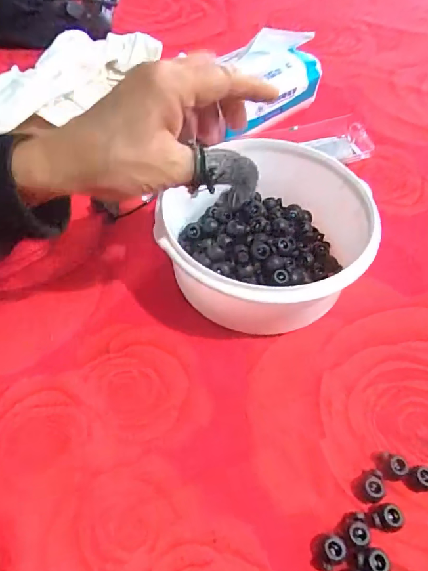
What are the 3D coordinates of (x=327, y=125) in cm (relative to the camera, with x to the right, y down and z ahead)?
(12.9, -18.3, 49.1)

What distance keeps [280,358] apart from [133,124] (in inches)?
7.75

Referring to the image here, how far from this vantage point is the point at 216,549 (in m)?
0.26

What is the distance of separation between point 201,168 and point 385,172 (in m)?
0.29

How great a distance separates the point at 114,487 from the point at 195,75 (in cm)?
25.4

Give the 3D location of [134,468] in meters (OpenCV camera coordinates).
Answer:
(-0.052, 0.119, 0.281)

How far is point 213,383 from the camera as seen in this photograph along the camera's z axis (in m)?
0.32

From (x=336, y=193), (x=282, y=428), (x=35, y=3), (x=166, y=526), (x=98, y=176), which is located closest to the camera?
(x=98, y=176)

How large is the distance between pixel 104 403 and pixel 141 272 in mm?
119

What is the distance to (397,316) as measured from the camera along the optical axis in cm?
36.0

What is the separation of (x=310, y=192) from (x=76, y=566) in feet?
1.10

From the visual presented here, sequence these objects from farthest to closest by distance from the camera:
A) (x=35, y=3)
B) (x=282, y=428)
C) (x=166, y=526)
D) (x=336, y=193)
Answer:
1. (x=35, y=3)
2. (x=336, y=193)
3. (x=282, y=428)
4. (x=166, y=526)

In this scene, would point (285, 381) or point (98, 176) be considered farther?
point (285, 381)

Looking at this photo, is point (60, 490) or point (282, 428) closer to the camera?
point (60, 490)

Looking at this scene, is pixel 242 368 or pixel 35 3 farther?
pixel 35 3

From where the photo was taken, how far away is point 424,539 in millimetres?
264

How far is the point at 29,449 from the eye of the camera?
0.928 ft

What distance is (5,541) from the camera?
0.25 meters

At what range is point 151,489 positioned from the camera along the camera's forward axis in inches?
10.78

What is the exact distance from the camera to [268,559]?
254 millimetres

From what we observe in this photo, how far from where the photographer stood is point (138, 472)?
28.0 centimetres

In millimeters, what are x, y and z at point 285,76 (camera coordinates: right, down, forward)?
(81, -237, 487)

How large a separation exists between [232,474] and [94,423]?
101 millimetres
